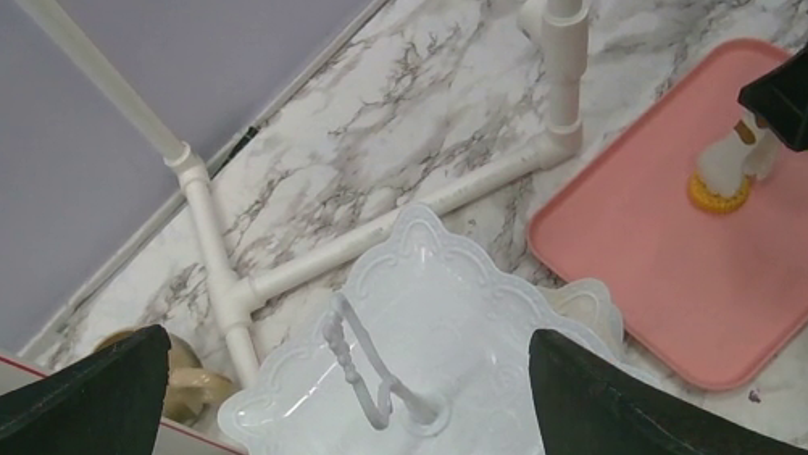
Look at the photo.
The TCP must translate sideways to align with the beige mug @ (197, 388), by 146 millimetres left.
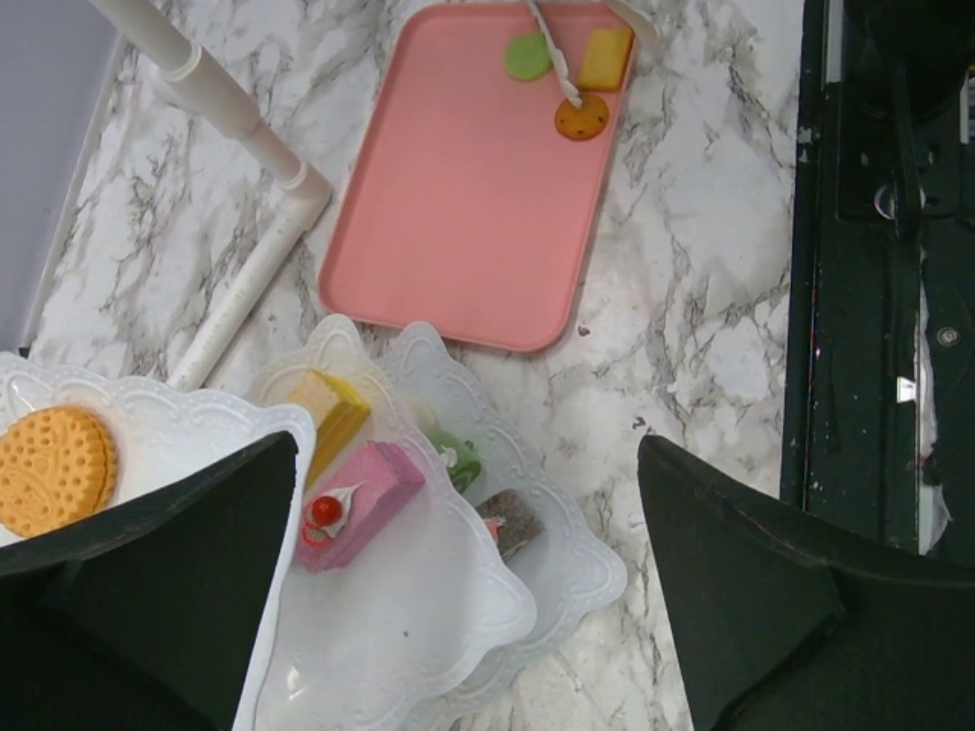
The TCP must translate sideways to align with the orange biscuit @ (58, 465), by 148 millimetres left.
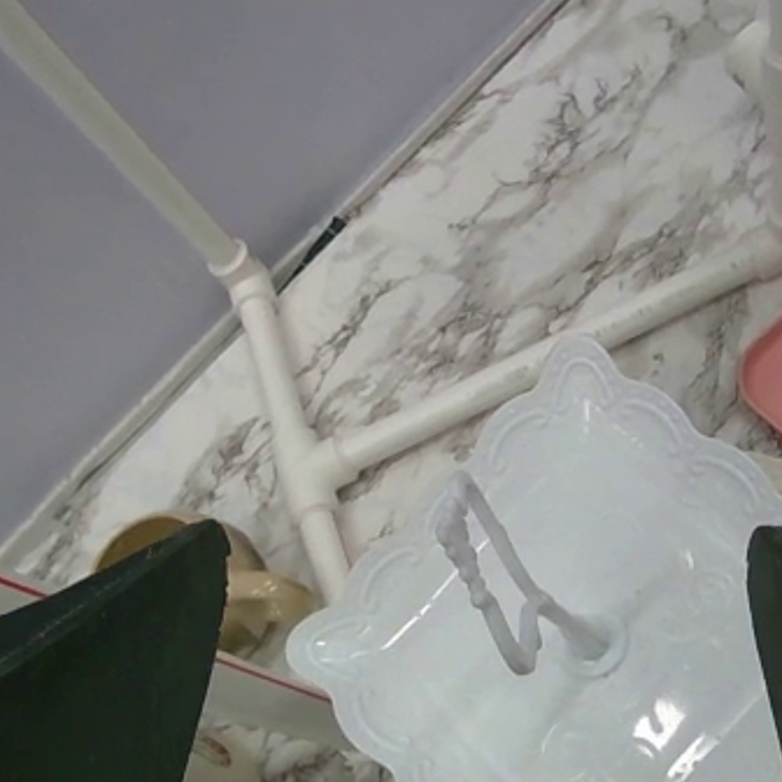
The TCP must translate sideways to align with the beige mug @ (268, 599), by 144 millimetres left.
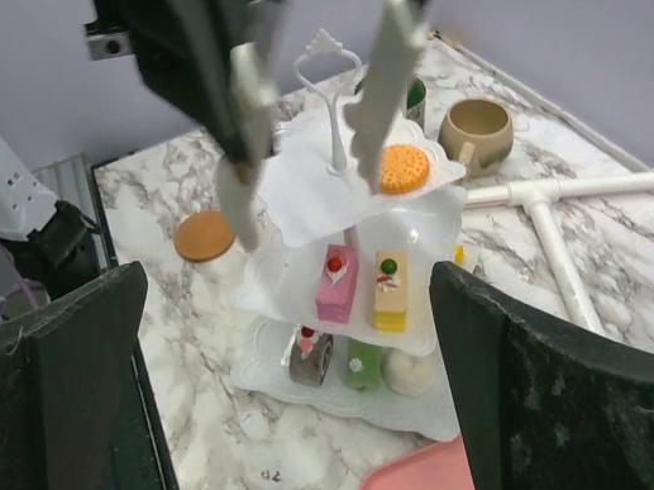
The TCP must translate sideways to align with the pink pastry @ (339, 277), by 38 millimetres right.
